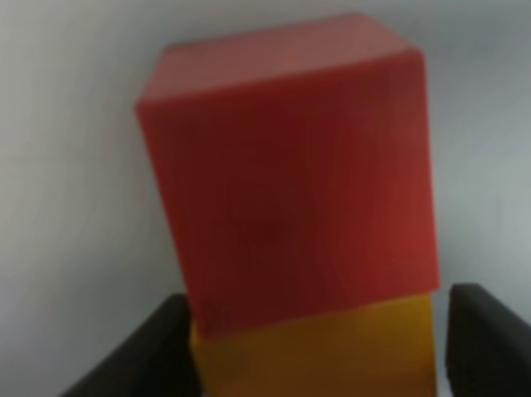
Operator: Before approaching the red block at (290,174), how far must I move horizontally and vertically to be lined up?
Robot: Move 1 centimeter left and 4 centimeters up.
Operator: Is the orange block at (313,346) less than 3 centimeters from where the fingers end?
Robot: Yes
